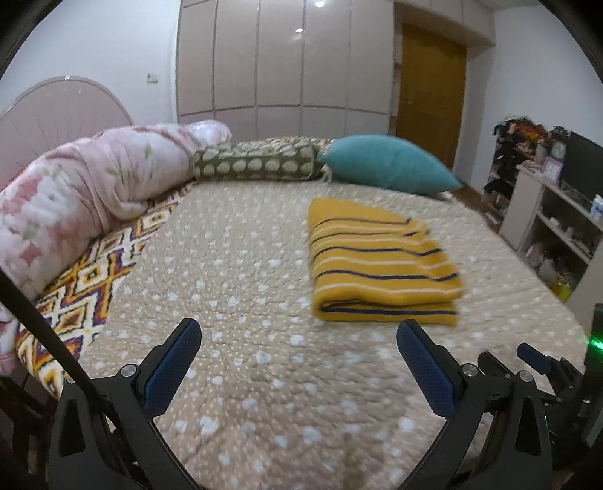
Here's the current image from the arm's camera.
Q: What distance is the spot at column 178, row 94 from the camera at? Spell it out.
A: One thousand seven hundred fifteen millimetres
Q: What distance is the spot at column 248, row 387 from the camera at? Spell it out.
A: Two hundred one millimetres
Q: What distance is the spot at column 365, row 102 from the camera at? Spell it out.
A: One thousand seven hundred ninety-seven millimetres
Q: What distance is the spot at column 248, row 203 from the camera at? Spell it out.
A: Five hundred sixty millimetres
Q: What distance is the spot at column 408, row 393 from the camera at? Spell it out.
A: One hundred ninety-two millimetres
Q: What distance is the spot at column 425, row 101 from the camera at? Spell it out.
A: Two thousand one hundred sixty-four millimetres
Q: What is the distance between the camera and the spot at column 207, row 142? Spell it out.
A: Seven hundred seventy-six millimetres
